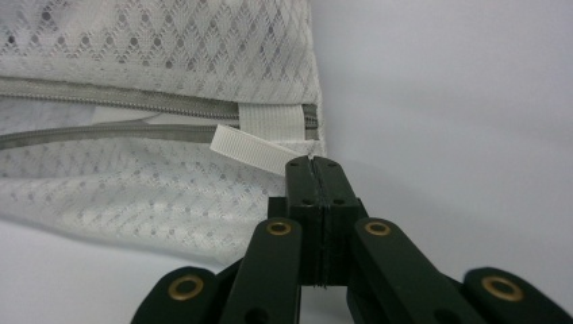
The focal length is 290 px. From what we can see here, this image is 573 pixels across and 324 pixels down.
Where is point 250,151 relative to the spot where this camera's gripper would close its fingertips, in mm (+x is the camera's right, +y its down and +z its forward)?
(-24, -11, 11)

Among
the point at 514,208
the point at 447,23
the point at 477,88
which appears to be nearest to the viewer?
the point at 514,208

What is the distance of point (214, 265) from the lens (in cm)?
12.1

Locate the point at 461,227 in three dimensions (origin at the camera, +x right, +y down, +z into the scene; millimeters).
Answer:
(67, 25, 111)

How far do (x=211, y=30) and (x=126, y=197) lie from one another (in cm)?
8.4

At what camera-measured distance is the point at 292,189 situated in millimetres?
87

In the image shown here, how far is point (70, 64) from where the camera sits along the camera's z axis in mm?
132

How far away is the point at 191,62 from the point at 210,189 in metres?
0.058

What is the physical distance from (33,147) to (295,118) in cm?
12.5

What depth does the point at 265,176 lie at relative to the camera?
0.138 m

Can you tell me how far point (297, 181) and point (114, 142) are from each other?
0.098 m

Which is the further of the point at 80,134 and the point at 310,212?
the point at 80,134

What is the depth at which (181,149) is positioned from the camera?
0.138 m

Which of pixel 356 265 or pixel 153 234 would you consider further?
pixel 153 234

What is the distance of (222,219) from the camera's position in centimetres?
13.0

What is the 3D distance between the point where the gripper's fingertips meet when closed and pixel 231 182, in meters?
0.043

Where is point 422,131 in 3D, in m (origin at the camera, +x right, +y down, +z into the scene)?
(0.058, -0.013, 0.125)

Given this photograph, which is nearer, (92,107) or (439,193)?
(439,193)

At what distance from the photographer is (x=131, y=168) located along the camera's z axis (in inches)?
5.42

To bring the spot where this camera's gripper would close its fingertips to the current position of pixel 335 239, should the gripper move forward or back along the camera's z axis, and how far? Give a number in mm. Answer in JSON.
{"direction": "back", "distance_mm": 33}

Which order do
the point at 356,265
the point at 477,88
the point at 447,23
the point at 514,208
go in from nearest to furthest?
1. the point at 356,265
2. the point at 514,208
3. the point at 477,88
4. the point at 447,23

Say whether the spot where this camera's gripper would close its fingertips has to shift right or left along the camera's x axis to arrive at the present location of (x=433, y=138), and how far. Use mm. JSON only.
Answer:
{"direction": "right", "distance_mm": 53}

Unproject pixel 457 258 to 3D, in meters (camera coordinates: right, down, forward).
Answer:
(0.064, 0.036, 0.108)

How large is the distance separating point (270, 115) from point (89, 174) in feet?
0.296

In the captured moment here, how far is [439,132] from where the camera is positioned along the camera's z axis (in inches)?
4.90

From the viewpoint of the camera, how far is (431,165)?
11.9 cm

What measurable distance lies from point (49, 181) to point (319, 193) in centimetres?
12.7
